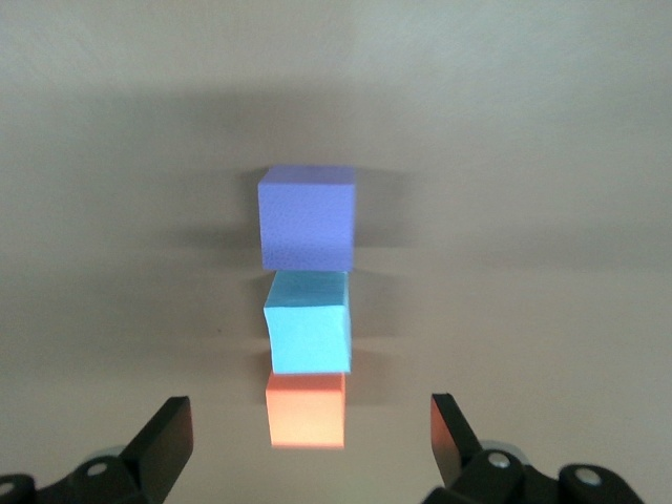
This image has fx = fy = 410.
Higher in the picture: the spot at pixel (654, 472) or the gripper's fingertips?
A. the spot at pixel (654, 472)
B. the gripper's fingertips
B
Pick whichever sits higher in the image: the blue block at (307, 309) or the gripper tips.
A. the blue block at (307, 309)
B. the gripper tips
A
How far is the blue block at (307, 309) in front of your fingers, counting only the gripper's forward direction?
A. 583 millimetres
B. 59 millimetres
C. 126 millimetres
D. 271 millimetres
C
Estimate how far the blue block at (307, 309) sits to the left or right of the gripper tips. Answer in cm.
left: 1.0 centimetres
